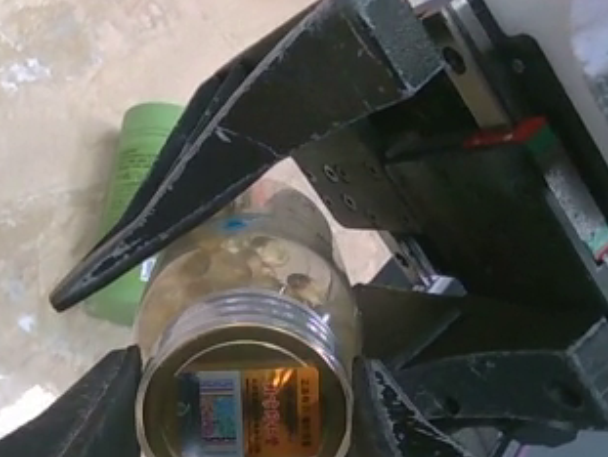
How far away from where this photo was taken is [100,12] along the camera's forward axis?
0.425 m

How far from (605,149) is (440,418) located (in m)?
0.076

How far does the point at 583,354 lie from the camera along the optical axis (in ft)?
0.487

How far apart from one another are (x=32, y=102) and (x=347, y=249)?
23.1 cm

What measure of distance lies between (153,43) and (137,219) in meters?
0.292

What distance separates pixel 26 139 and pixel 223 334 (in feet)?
0.949

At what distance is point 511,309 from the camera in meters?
0.174

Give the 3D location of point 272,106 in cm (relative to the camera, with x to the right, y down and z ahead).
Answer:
(-0.6, -2.5, 15.6)

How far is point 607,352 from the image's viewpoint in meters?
0.151

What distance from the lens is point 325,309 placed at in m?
0.143

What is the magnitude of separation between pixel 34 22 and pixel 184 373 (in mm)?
323

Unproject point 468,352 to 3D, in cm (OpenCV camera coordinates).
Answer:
(3.6, 2.7, 16.7)

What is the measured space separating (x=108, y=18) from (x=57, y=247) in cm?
13.8

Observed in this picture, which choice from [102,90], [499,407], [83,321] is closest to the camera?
[499,407]

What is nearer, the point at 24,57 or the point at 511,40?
the point at 511,40

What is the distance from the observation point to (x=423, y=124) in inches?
6.89

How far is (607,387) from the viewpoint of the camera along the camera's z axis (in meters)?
0.151

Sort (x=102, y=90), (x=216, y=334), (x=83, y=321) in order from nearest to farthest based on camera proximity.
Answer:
1. (x=216, y=334)
2. (x=83, y=321)
3. (x=102, y=90)

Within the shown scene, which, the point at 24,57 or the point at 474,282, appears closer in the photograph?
the point at 474,282

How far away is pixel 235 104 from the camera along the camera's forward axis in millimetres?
160

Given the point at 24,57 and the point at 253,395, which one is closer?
the point at 253,395

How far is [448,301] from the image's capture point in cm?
19.5

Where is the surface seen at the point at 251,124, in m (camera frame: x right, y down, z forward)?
(-0.011, -0.022, 0.160)
